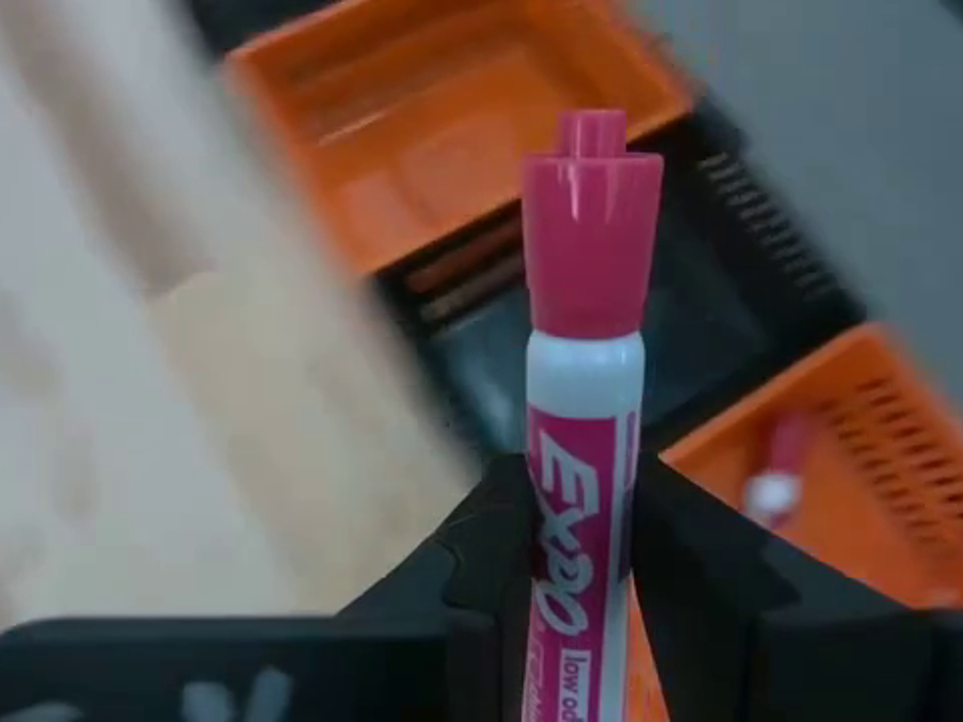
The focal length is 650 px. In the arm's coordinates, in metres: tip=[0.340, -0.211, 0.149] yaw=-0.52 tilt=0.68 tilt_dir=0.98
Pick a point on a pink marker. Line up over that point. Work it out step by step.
Pink marker: pixel (584, 402)
Going straight down, the gripper lands at: (579, 474)
Gap right in the picture ≈ -0.003 m
Gap up in the picture ≈ 0.006 m
Picture right, in the arm's axes = (cos(yaw), sin(yaw)) = (cos(-0.52), sin(-0.52)) = (0.868, -0.497)
Picture up, in the arm's axes = (-sin(yaw), cos(yaw)) = (0.497, 0.868)
Move = gap right × picture right + gap up × picture up = -0.003 × (0.868, -0.497) + 0.006 × (0.497, 0.868) = (0.000, 0.007) m
New position = tip + move = (0.340, -0.211) + (0.000, 0.007) = (0.340, -0.204) m
Length of the move = √(0.000² + 0.007²) = 0.007 m
Lined up before the move (within 0.02 m)? 0.007 < 0.02, so yes
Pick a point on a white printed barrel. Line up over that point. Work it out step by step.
White printed barrel: pixel (584, 582)
Going straight down, the gripper lands at: (579, 474)
Gap right in the picture ≈ -0.001 m
Gap up in the picture ≈ -0.017 m
Picture right, in the arm's axes = (cos(yaw), sin(yaw)) = (cos(-0.52), sin(-0.52)) = (0.868, -0.497)
Picture up, in the arm's axes = (-sin(yaw), cos(yaw)) = (0.497, 0.868)
Move = gap right × picture right + gap up × picture up = -0.001 × (0.868, -0.497) + (-0.017) × (0.497, 0.868) = (-0.009, -0.014) m
New position = tip + move = (0.340, -0.211) + (-0.009, -0.014) = (0.331, -0.225) m
Length of the move = √((-0.009)² + (-0.014)²) = 0.017 m
Lined up before the move (within 0.02 m)? 0.017 < 0.02, so yes
